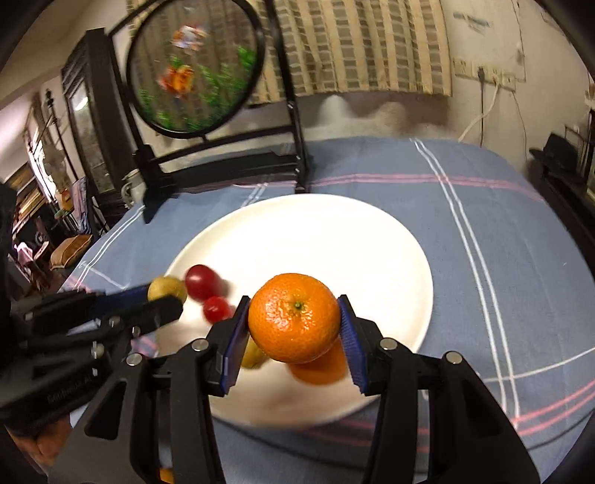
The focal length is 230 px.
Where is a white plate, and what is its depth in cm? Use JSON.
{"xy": [339, 241], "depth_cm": 24.6}
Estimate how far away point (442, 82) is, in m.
0.53
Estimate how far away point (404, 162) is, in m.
0.35
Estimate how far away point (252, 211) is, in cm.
28.8
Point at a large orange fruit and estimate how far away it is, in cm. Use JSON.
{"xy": [294, 316], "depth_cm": 9.2}
